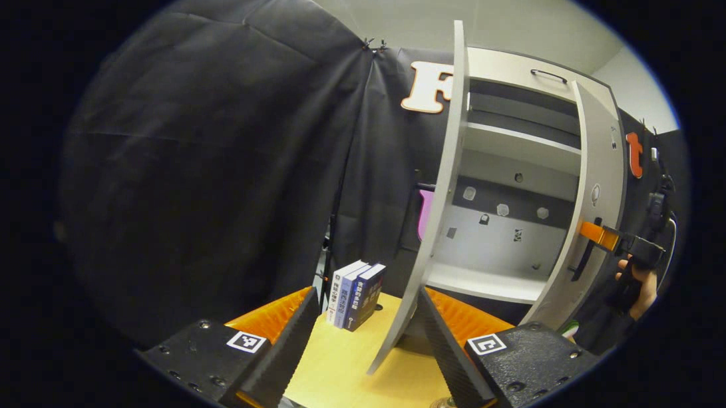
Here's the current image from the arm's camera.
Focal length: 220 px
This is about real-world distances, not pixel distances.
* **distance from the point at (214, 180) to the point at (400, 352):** 73 centimeters
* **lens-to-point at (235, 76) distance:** 35 centimeters
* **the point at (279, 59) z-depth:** 42 centimeters
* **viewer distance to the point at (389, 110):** 79 centimeters
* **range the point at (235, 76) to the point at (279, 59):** 15 centimeters
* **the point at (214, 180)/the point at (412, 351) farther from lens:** The point at (412, 351)
